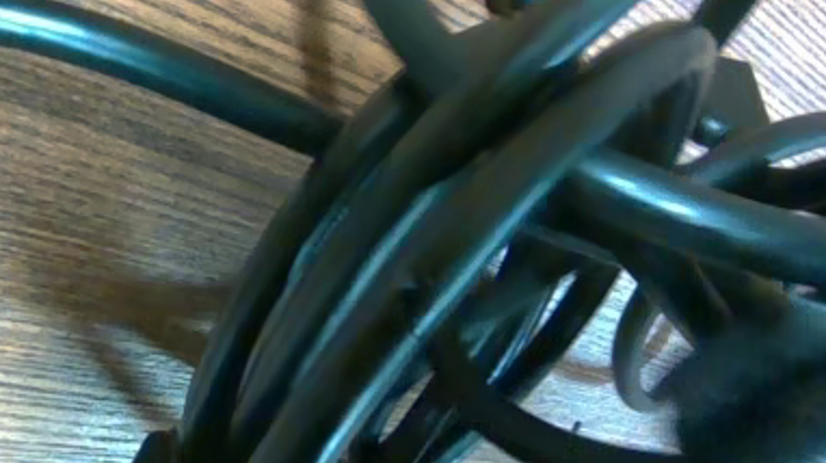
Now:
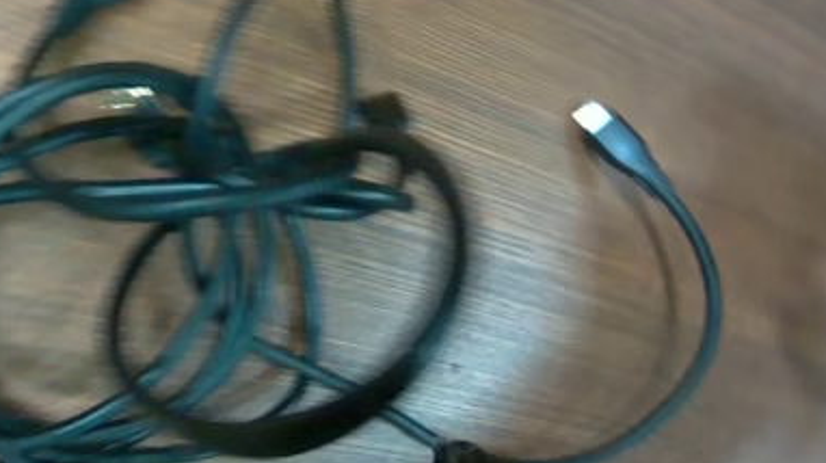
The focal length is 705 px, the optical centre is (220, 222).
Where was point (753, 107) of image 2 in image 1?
out of view
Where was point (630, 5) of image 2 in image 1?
out of view
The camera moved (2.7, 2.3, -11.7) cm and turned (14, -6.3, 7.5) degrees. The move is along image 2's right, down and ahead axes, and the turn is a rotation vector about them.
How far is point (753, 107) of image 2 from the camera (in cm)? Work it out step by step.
In image 1: out of view, so can't triangulate
Estimated depth ≈ 32.2 cm
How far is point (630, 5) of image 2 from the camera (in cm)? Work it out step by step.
In image 1: out of view, so can't triangulate
Estimated depth ≈ 29.4 cm
